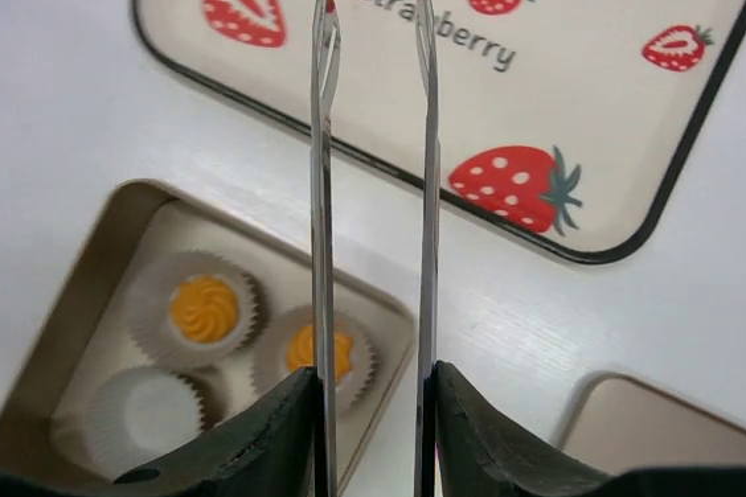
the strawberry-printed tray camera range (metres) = 0.332
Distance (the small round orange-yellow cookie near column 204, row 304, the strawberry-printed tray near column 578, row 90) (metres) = 0.271
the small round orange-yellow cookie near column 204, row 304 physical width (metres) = 0.041
